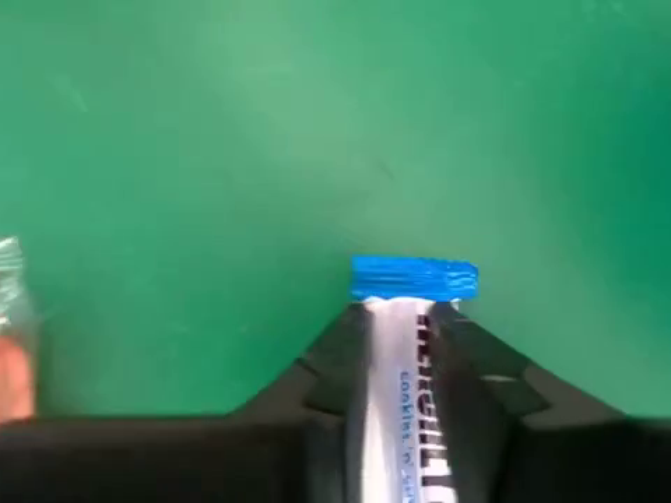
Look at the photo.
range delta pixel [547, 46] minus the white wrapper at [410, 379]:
2.8 centimetres.
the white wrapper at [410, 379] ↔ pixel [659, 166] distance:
9.6 centimetres.
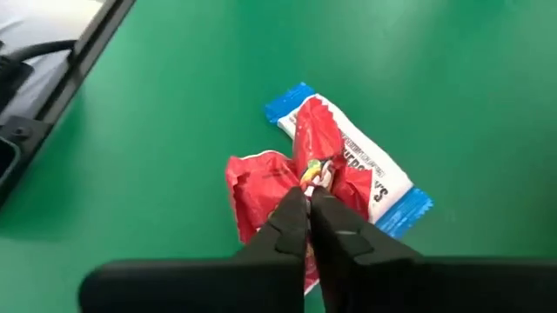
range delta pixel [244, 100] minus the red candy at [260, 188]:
5.9 centimetres.
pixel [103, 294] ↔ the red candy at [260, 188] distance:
7.8 centimetres.
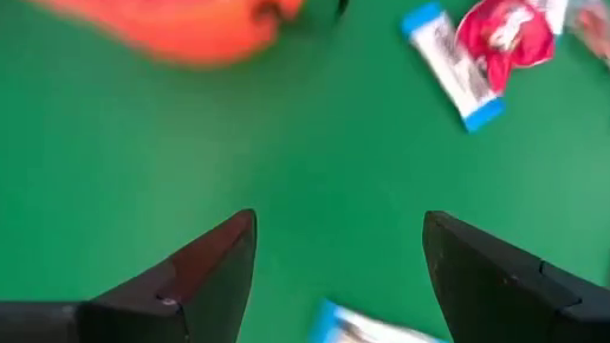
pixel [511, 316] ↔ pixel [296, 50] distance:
23.7 centimetres.
